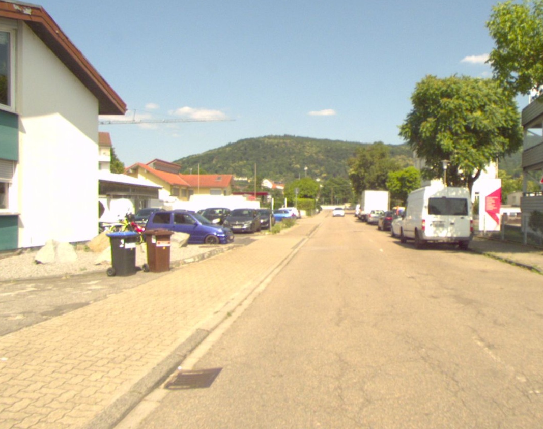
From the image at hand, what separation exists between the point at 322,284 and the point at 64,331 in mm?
5405

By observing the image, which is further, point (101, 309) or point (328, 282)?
point (328, 282)

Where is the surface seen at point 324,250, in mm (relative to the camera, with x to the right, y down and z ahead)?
(2302, 1424, 18246)

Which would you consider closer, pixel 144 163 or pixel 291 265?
pixel 291 265

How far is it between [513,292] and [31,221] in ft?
42.0

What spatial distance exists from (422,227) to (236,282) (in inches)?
333

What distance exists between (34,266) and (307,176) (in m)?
69.4

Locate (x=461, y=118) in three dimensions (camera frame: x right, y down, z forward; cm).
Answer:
(1323, -655, 3000)

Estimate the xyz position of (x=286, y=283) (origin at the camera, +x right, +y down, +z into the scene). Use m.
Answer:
(0.46, 1.57, 10.61)

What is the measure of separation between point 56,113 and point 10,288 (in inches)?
274

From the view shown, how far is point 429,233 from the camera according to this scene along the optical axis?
1612cm

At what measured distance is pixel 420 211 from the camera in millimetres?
16708

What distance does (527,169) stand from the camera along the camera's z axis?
3036cm

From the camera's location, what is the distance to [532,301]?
7737 millimetres

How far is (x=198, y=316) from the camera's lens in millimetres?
7387

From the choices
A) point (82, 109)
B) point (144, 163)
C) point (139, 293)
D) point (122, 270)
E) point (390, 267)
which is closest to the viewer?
point (139, 293)

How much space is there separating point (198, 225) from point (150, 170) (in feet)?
194

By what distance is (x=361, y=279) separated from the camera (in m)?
10.7

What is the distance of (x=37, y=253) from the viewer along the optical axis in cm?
1451

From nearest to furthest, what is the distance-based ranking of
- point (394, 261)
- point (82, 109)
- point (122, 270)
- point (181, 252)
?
point (122, 270), point (394, 261), point (181, 252), point (82, 109)

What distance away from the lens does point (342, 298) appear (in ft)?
28.1

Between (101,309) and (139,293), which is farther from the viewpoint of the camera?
(139,293)

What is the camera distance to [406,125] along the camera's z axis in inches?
1332
